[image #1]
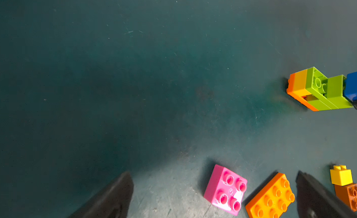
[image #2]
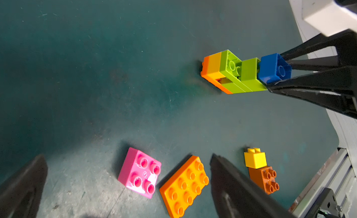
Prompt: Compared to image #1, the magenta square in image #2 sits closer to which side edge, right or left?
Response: left

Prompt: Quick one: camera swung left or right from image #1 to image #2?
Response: right

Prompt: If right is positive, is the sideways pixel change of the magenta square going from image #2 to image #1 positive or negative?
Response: positive

